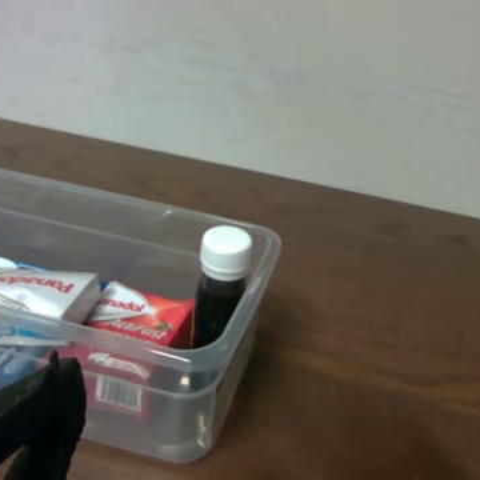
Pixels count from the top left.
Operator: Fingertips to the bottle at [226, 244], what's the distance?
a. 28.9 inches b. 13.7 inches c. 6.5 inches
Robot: c
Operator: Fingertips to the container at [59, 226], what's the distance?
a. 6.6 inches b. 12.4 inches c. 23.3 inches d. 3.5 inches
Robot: b
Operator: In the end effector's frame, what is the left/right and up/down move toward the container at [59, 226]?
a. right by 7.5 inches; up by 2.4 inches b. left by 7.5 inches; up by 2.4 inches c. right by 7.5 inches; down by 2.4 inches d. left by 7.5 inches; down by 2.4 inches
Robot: d
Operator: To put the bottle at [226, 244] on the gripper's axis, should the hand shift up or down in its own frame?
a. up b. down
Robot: b
